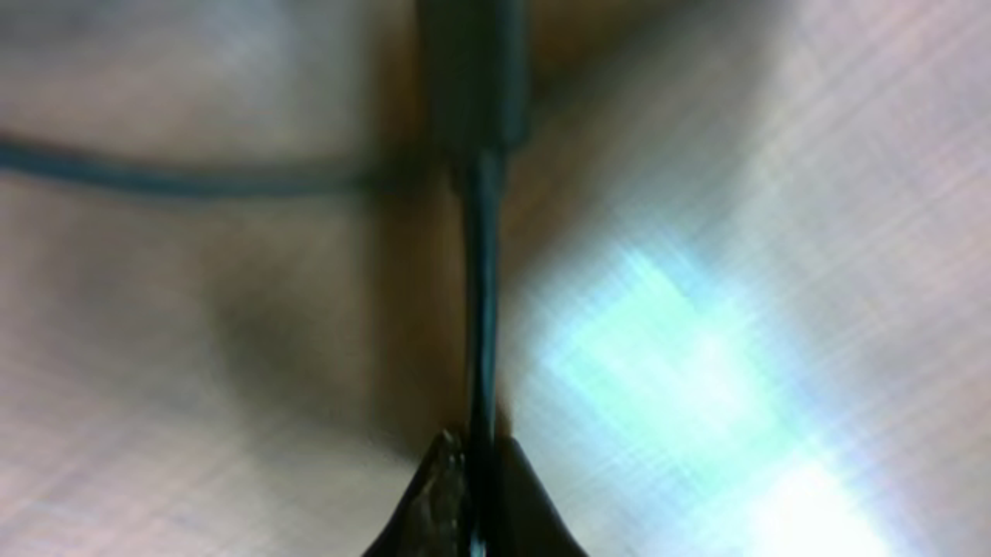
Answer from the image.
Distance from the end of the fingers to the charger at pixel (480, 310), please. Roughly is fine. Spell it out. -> thirty-one millimetres
